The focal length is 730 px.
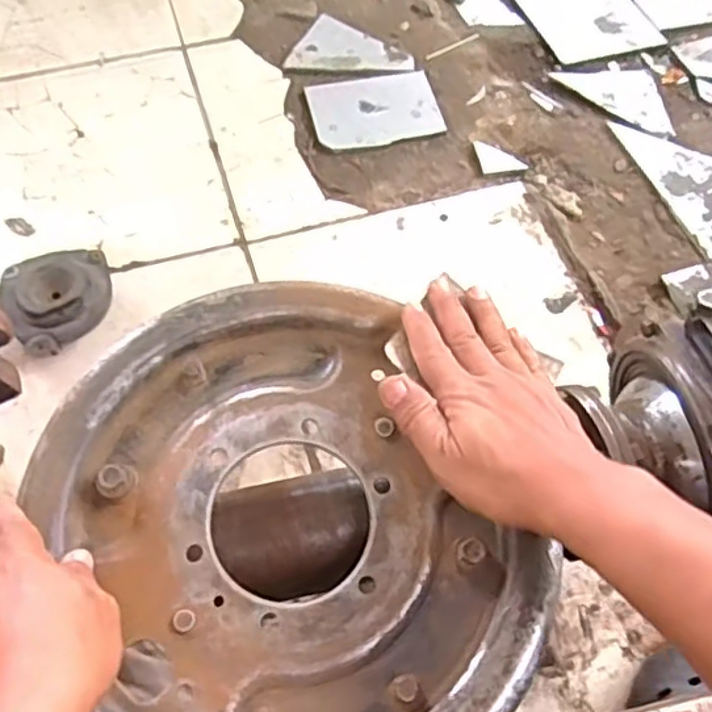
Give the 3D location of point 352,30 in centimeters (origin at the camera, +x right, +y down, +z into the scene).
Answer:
(-0.5, -50.0, 112.3)

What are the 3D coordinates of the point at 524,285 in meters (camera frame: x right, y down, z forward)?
(0.217, -0.091, 0.946)

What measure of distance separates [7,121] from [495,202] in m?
0.68

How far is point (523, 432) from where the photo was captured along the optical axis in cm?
38.2

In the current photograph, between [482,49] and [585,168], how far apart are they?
0.879 feet

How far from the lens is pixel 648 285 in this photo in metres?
0.95

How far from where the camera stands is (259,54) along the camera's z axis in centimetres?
109.0

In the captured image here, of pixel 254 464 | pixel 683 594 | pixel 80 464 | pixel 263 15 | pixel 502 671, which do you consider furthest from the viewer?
pixel 263 15

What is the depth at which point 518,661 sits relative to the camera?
0.39 metres

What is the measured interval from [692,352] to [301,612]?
0.29m

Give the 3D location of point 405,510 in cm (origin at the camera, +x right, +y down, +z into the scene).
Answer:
(2.9, 9.0, 42.6)

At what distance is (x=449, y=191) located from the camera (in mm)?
1015

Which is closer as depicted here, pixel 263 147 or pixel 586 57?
pixel 263 147

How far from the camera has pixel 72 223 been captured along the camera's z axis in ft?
3.06

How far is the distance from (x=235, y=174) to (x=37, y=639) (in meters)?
0.78

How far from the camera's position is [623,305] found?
924 millimetres

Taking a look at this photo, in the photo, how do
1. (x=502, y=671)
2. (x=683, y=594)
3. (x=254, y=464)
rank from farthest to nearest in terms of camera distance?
(x=254, y=464)
(x=502, y=671)
(x=683, y=594)

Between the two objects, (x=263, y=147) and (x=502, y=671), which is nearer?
(x=502, y=671)

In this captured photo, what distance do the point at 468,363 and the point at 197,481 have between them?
17.3 cm

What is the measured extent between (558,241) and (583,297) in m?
0.09

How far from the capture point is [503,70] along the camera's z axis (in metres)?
1.12

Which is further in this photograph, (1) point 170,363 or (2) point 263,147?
(2) point 263,147

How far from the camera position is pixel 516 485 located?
1.211ft
